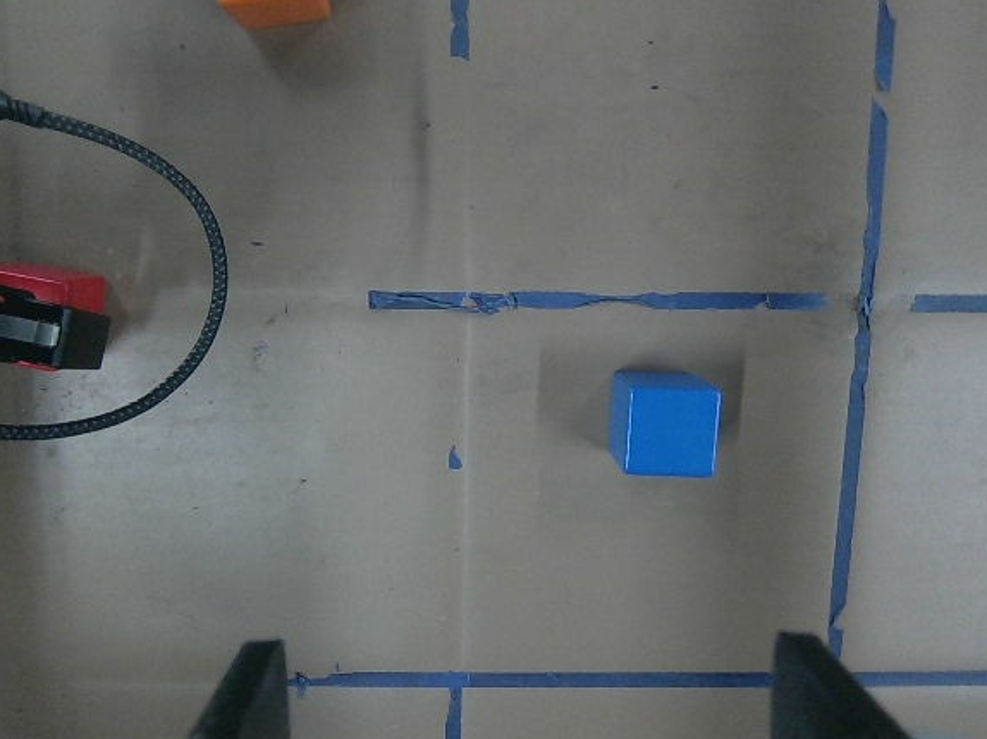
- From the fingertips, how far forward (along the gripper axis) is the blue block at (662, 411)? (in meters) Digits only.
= 0.263
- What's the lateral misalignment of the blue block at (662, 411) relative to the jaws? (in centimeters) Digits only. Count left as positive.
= -9.1
